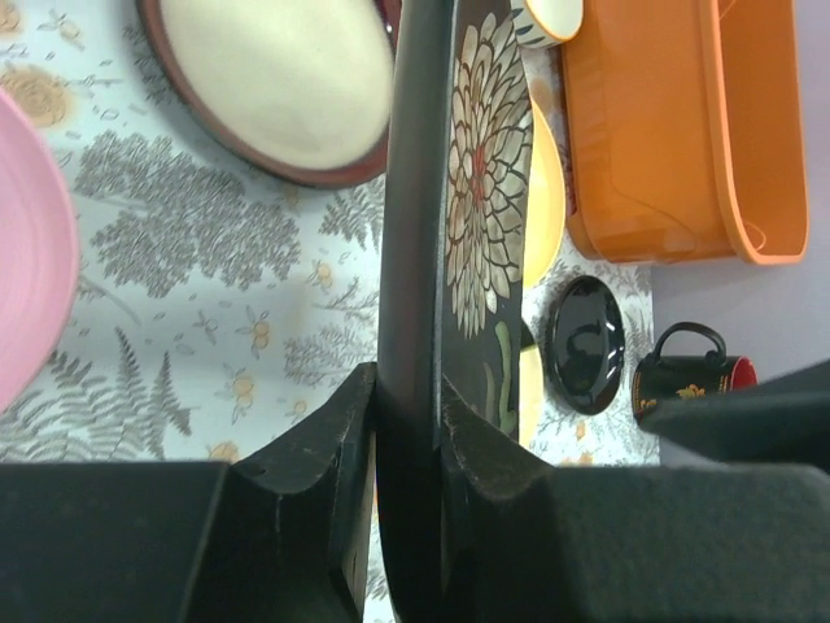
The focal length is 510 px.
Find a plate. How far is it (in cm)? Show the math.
Position in the image: (546, 200)
Endpoints: (542, 276), (550, 128)
Apparent size = sqrt((550 - 542)^2 + (276 - 128)^2) = 148 px
Physical size: about 14.6 cm
Distance from the camera = focal length * physical size / apparent size = 510 * 14.6 / 148 = 50.3 cm
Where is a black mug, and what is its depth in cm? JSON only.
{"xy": [669, 377], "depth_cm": 61.0}
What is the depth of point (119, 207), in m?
0.270
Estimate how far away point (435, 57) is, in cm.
11.2
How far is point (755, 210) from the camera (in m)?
0.619
